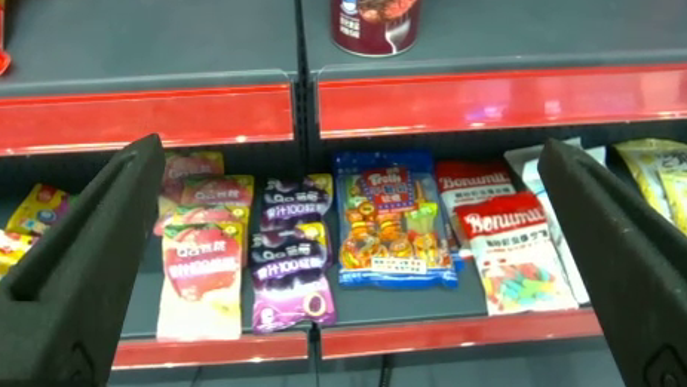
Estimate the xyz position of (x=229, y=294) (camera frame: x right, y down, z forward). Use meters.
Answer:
(-0.155, 0.137, 0.660)

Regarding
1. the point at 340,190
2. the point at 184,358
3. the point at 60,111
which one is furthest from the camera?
the point at 340,190

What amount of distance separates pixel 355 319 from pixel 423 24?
16.14 inches

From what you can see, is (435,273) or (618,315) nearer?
(618,315)

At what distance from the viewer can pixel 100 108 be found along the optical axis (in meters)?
0.329

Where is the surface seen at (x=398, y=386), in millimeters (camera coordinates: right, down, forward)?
(78, 275, 712)

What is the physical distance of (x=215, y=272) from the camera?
2.185 feet

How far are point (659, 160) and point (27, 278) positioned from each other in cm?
94.5

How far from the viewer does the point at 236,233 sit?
691 mm

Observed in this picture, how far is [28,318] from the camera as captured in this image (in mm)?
73

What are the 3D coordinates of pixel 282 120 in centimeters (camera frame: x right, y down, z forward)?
(-4.3, -5.1, 34.2)

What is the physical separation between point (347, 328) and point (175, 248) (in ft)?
0.862

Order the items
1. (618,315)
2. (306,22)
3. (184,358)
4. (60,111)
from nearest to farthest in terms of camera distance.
(618,315), (60,111), (306,22), (184,358)

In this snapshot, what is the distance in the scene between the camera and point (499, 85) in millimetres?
345

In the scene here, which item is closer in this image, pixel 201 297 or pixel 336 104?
pixel 336 104

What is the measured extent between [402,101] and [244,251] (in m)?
0.420

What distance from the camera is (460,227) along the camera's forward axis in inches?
28.54

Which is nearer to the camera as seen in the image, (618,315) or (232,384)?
(618,315)

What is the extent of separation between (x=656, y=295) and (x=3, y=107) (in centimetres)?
38.4

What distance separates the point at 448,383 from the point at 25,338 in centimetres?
72.4

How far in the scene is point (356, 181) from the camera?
75.7cm

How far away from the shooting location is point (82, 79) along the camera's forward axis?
32.8 cm

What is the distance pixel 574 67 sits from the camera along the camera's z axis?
0.350m
